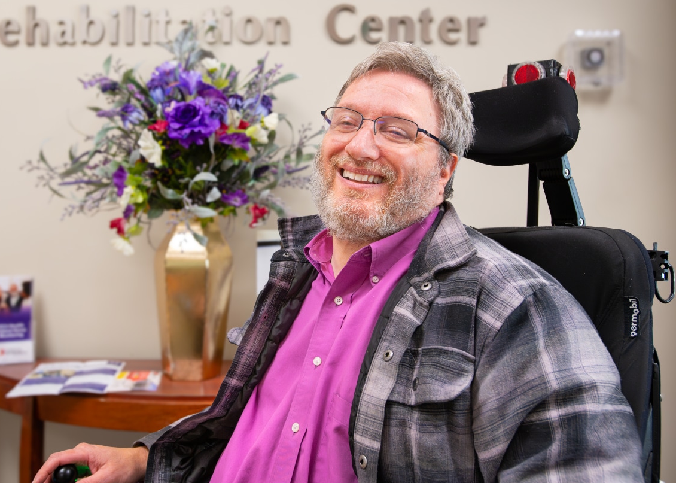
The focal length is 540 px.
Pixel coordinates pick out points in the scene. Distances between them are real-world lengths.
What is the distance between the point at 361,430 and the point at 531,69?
31.2 inches

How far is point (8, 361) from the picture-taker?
1847 millimetres

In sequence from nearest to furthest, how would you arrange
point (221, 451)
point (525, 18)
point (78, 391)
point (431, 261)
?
point (431, 261)
point (221, 451)
point (78, 391)
point (525, 18)

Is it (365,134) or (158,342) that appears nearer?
(365,134)

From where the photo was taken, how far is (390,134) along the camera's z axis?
1106 mm

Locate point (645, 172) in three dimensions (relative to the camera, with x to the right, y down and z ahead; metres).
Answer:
(1.07, -0.24, 1.88)

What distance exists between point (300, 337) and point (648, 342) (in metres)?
0.63

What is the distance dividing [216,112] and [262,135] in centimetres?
16

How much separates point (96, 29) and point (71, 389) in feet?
4.12

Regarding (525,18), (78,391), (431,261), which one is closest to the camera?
(431,261)

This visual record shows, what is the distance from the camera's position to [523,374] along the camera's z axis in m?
0.79

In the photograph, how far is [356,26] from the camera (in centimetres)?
192

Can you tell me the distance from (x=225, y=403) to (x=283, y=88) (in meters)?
1.20

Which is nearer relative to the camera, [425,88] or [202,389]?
[425,88]

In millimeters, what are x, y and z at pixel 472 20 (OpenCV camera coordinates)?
(474, -779, 1887)

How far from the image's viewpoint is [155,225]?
6.44ft

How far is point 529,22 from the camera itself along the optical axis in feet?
6.20

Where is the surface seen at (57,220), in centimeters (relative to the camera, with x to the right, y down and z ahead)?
(-104, -8, 198)

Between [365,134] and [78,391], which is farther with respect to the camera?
[78,391]

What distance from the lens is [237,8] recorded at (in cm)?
192

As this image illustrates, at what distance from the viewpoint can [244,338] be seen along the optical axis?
1166mm

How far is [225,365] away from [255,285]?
30 cm

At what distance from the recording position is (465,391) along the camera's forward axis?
0.83m
